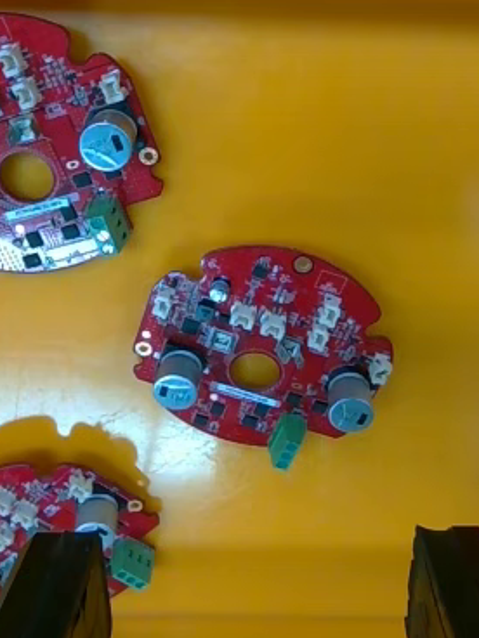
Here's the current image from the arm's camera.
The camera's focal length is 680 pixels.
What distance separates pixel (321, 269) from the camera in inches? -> 9.2 inches
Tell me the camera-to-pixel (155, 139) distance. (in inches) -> 9.0 inches
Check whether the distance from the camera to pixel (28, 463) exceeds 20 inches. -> no
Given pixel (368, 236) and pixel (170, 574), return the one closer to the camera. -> pixel (368, 236)
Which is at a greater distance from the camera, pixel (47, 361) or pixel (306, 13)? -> pixel (47, 361)
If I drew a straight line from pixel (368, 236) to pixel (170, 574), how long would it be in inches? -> 7.0 inches
